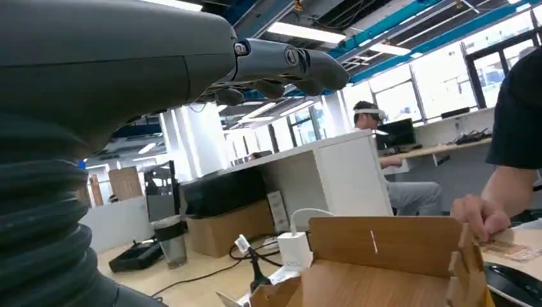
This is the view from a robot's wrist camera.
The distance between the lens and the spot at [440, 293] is 0.26m.
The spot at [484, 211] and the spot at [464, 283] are 0.36m apart.
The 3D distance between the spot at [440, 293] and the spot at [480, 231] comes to 0.29m.
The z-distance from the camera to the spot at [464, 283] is 0.22m.
